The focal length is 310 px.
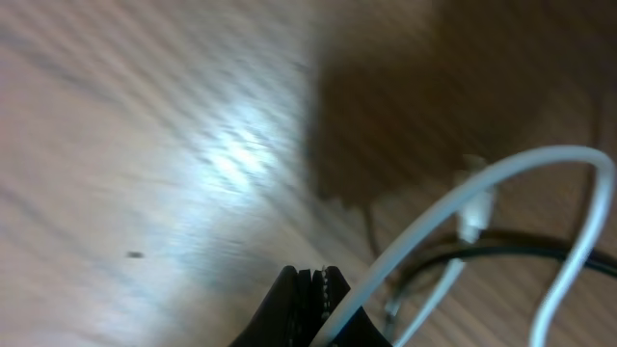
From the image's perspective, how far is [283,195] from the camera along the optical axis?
0.381 feet

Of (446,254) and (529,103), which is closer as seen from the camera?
(529,103)

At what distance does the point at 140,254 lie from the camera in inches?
5.28

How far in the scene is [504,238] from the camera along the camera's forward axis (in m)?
0.115

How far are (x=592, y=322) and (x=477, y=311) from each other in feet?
0.147

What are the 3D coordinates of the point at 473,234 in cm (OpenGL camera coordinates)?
(6.0, -2.2, -11.5)

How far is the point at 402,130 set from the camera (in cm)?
10.3

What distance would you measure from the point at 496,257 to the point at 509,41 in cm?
7.7

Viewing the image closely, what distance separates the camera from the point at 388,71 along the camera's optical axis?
97mm

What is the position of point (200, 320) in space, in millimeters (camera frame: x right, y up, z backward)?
(-52, -68, -145)

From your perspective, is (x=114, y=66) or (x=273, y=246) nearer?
(x=114, y=66)

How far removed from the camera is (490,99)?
97mm

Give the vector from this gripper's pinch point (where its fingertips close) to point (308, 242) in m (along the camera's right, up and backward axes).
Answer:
(0.000, 0.007, -0.028)

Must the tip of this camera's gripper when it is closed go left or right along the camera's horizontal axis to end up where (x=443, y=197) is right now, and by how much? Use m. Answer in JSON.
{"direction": "right", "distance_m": 0.048}

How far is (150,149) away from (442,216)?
0.109m

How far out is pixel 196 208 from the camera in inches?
4.79

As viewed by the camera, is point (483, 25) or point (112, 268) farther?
point (112, 268)

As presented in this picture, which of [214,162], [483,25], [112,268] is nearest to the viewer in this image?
[483,25]

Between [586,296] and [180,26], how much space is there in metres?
0.177

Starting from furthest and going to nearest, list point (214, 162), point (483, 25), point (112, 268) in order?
point (112, 268) > point (214, 162) > point (483, 25)

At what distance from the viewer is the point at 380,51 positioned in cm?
9.5

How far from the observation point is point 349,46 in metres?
0.095

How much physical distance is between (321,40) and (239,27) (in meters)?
0.026

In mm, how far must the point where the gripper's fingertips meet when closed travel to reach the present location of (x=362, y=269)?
38

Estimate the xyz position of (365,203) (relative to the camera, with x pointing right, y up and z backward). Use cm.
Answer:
(2.0, -1.1, -11.4)

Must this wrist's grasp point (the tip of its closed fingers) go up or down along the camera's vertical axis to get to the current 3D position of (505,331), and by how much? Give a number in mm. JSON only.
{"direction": "down", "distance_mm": 33}

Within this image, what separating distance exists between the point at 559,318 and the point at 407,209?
0.268 feet
